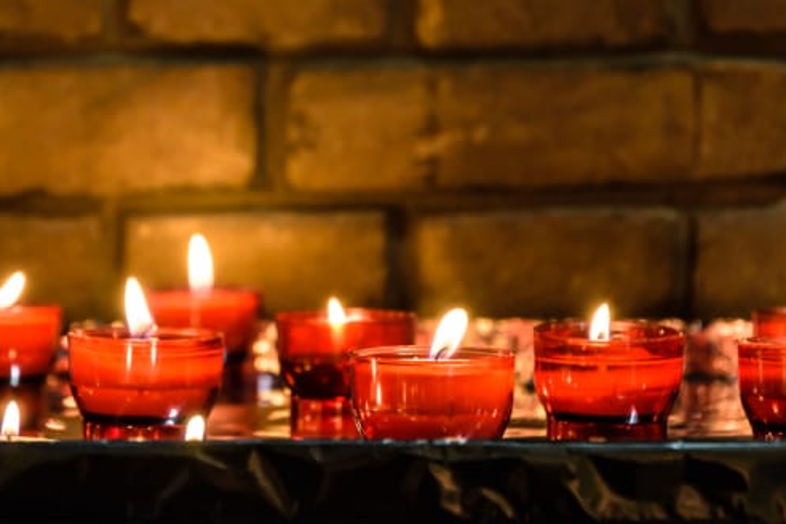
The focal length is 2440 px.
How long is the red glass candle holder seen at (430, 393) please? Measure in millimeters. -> 50
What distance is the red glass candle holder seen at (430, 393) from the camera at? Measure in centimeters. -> 75.1
